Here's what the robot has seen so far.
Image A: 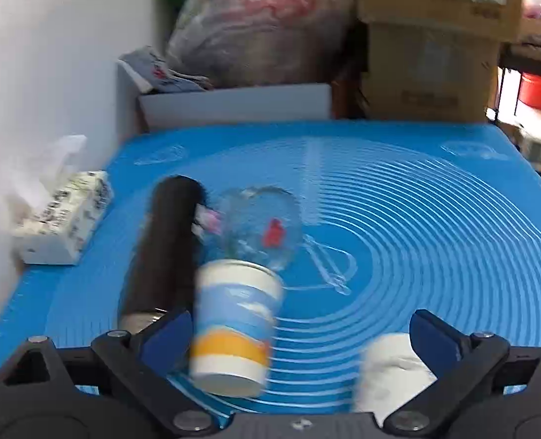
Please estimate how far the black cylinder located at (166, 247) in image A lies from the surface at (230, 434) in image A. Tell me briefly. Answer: approx 0.255 m
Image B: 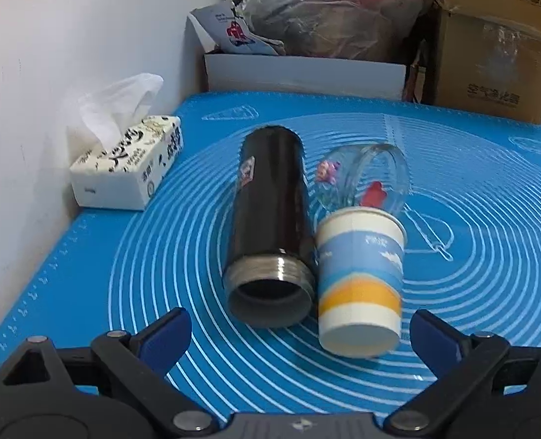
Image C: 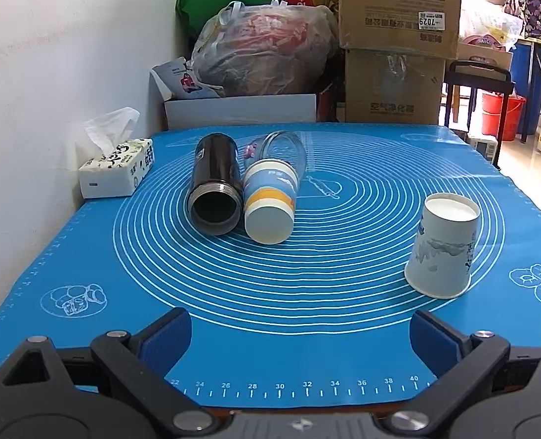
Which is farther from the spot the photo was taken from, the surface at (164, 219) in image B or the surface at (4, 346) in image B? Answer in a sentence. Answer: It would be the surface at (164, 219) in image B.
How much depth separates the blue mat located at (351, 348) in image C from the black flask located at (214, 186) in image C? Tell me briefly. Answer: Approximately 0.127 m.
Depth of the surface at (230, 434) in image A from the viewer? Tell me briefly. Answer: About 0.056 m.
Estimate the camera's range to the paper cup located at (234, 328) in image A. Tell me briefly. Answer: Maybe 0.234 m.
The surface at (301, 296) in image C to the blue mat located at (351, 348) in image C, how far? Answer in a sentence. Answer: The distance is about 0.071 m.
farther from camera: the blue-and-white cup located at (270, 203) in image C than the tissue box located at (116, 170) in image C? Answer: no
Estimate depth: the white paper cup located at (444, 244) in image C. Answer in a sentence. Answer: I'd estimate 0.280 m.
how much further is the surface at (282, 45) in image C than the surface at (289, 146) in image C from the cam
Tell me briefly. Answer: Around 0.292 m deeper.
